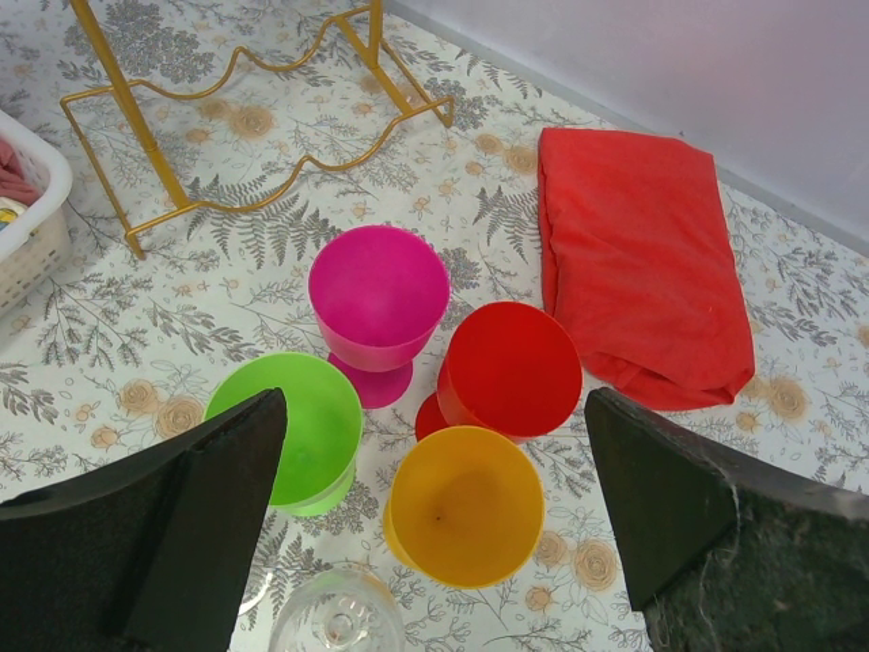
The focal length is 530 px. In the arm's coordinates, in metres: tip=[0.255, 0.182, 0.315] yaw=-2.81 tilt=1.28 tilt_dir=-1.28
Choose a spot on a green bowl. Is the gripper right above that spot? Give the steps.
Green bowl: pixel (323, 408)
Spot straight below the gripper: (401, 474)
Offset right in the picture ≈ -0.047 m
Offset up in the picture ≈ 0.045 m
Picture right, in the arm's axes = (cos(yaw), sin(yaw)) = (cos(-2.81), sin(-2.81)) = (-0.946, -0.326)
Picture up, in the arm's axes = (-sin(yaw), cos(yaw)) = (0.326, -0.946)
Move = offset right · picture right + offset up · picture up = -0.047 · (-0.946, -0.326) + 0.045 · (0.326, -0.946) = (0.059, -0.027) m
Target = tip + move = (0.255, 0.182) + (0.059, -0.027) = (0.314, 0.155) m
Distance to move = √(0.059² + (-0.027)²) = 0.065 m
Lined up (within 0.02 m)? 0.065 ≥ 0.02, so no
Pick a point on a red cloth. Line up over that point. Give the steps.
Red cloth: pixel (641, 284)
Spot straight below the gripper: (401, 474)
Offset right in the picture ≈ 0.229 m
Offset up in the picture ≈ 0.196 m
Picture right, in the arm's axes = (cos(yaw), sin(yaw)) = (cos(-2.81), sin(-2.81)) = (-0.946, -0.326)
Picture up, in the arm's axes = (-sin(yaw), cos(yaw)) = (0.326, -0.946)
Move = offset right · picture right + offset up · picture up = 0.229 · (-0.946, -0.326) + 0.196 · (0.326, -0.946) = (-0.153, -0.260) m
Target = tip + move = (0.255, 0.182) + (-0.153, -0.260) = (0.102, -0.078) m
Distance to move = √((-0.153)² + (-0.260)²) = 0.302 m
Already lined up (within 0.02 m)? 0.302 ≥ 0.02, so no
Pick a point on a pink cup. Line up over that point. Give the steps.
Pink cup: pixel (378, 284)
Spot straight below the gripper: (401, 474)
Offset right in the picture ≈ -0.017 m
Offset up in the picture ≈ 0.138 m
Picture right, in the arm's axes = (cos(yaw), sin(yaw)) = (cos(-2.81), sin(-2.81)) = (-0.946, -0.326)
Picture up, in the arm's axes = (-sin(yaw), cos(yaw)) = (0.326, -0.946)
Move = offset right · picture right + offset up · picture up = -0.017 · (-0.946, -0.326) + 0.138 · (0.326, -0.946) = (0.061, -0.125) m
Target = tip + move = (0.255, 0.182) + (0.061, -0.125) = (0.316, 0.057) m
Distance to move = √(0.061² + (-0.125)²) = 0.139 m
Already lined up (within 0.02 m)? 0.139 ≥ 0.02, so no
